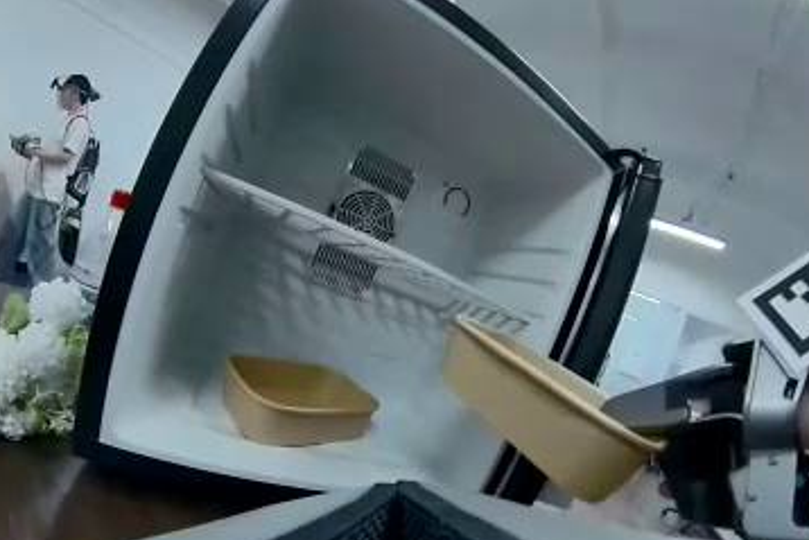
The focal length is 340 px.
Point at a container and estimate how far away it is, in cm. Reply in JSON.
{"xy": [258, 403], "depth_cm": 28.3}
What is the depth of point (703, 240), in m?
3.176
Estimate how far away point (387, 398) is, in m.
0.526
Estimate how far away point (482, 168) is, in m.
0.466
